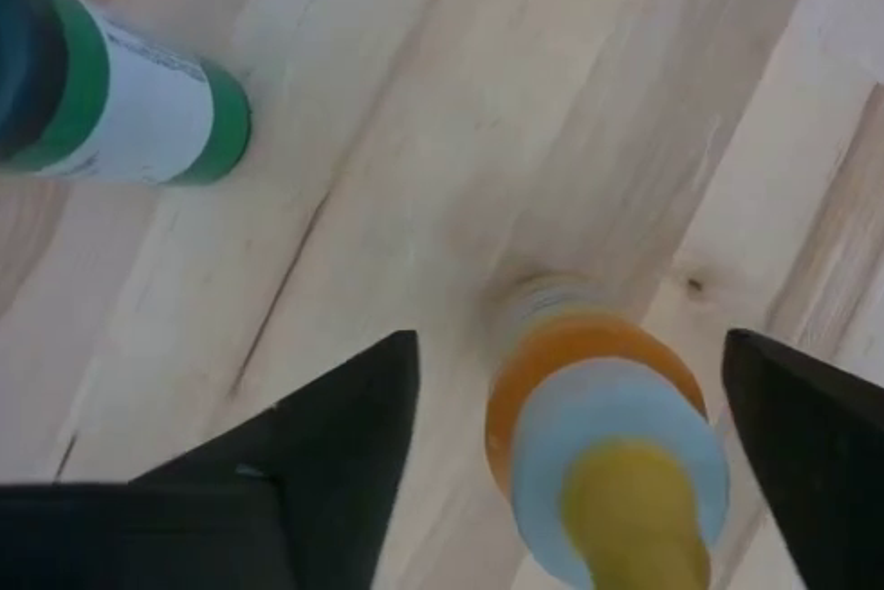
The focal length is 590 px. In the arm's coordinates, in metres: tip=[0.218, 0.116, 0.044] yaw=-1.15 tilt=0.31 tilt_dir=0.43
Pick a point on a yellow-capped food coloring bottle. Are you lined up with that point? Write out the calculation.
Yellow-capped food coloring bottle: at (599, 455)
Going straight down, the gripper lands at: (584, 363)
Gap right in the image: about -0.002 m
Gap up in the image: about -0.001 m
Image right, in the arm's axes = (cos(yaw), sin(yaw)) = (cos(-1.15), sin(-1.15)) = (0.408, -0.913)
Image up, in the arm's axes = (-sin(yaw), cos(yaw)) = (0.913, 0.408)
Move = gap right * image right + gap up * image up = -0.002 * (0.408, -0.913) + (-0.001) * (0.913, 0.408) = (-0.002, 0.001) m
New position = tip + move = (0.218, 0.116) + (-0.002, 0.001) = (0.216, 0.117) m
Distance to move = sqrt((-0.002)^2 + 0.001^2) = 0.002 m
Lined up (within 0.02 m)? 0.002 < 0.02, so yes
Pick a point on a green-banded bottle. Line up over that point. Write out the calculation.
Green-banded bottle: at (110, 101)
Going straight down, the gripper lands at: (584, 363)
Gap right in the image: about -0.081 m
Gap up in the image: about 0.046 m
Image right, in the arm's axes = (cos(yaw), sin(yaw)) = (cos(-1.15), sin(-1.15)) = (0.408, -0.913)
Image up, in the arm's axes = (-sin(yaw), cos(yaw)) = (0.913, 0.408)
Move = gap right * image right + gap up * image up = -0.081 * (0.408, -0.913) + 0.046 * (0.913, 0.408) = (0.009, 0.093) m
New position = tip + move = (0.218, 0.116) + (0.009, 0.093) = (0.227, 0.209) m
Distance to move = sqrt(0.009^2 + 0.093^2) = 0.093 m
Lined up before the move (within 0.02 m)? 0.093 >= 0.02, so no
